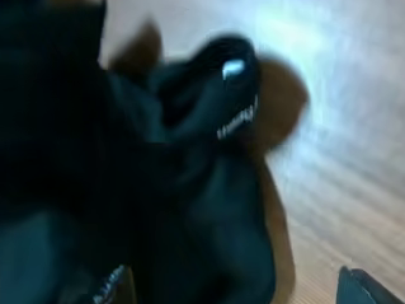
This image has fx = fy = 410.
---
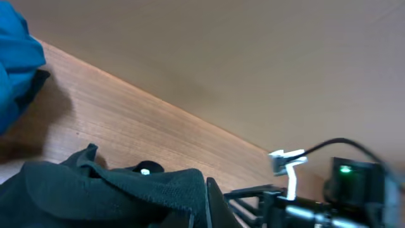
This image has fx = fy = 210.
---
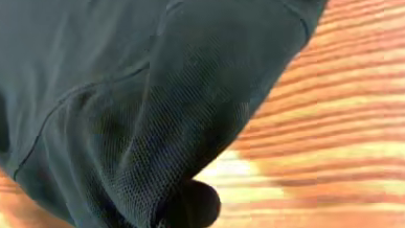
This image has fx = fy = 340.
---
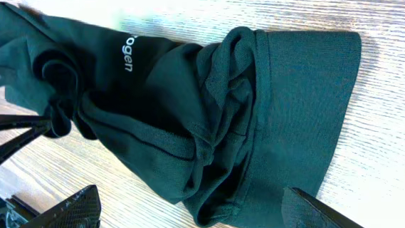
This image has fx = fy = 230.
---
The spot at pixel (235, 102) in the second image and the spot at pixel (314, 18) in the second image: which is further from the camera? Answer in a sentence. The spot at pixel (235, 102) in the second image sits farther back.
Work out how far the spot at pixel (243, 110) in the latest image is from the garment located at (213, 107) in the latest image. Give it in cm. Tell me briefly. Close to 2.9 centimeters.
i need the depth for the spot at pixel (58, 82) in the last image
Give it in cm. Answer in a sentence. It's 24.2 centimeters away.
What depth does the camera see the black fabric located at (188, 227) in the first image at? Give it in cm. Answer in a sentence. It's about 27.4 centimeters away.
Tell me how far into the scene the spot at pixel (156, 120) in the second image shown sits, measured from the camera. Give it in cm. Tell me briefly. Maybe 53.4 centimeters.
